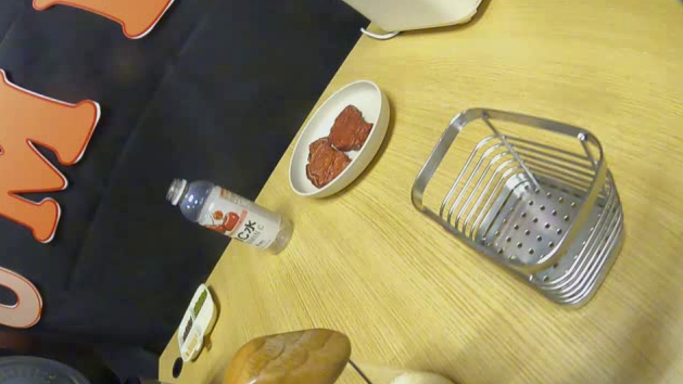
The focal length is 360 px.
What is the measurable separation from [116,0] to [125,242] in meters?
0.582

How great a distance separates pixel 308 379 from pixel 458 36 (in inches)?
17.98

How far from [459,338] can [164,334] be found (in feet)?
2.682

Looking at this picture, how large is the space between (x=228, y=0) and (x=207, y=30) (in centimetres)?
8.4

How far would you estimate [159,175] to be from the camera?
62.1cm

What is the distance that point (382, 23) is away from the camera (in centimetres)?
48.3

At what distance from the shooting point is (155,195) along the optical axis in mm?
631

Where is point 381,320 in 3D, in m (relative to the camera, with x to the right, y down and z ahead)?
(0.041, 0.129, 0.296)

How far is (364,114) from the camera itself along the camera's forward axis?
19.37 inches

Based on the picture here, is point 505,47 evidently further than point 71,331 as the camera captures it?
No

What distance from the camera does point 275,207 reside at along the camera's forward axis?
2.031ft

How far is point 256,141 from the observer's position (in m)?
0.677

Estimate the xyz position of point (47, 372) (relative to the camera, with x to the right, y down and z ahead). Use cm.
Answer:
(-32.3, 23.0, 23.7)

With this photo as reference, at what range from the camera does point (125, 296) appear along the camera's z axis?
67.0 centimetres

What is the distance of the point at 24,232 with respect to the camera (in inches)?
20.33

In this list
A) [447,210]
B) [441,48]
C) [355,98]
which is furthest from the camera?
[355,98]

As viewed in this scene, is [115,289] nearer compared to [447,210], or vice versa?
[447,210]

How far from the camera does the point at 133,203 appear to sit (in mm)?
615

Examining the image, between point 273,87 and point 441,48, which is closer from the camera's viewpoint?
point 441,48

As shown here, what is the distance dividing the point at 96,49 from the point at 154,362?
3.047 ft

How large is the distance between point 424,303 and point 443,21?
36.5 cm

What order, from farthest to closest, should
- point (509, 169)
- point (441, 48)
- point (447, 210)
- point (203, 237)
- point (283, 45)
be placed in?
point (203, 237) → point (283, 45) → point (441, 48) → point (447, 210) → point (509, 169)

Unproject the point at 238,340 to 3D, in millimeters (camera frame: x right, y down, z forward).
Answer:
(-154, 264, 484)
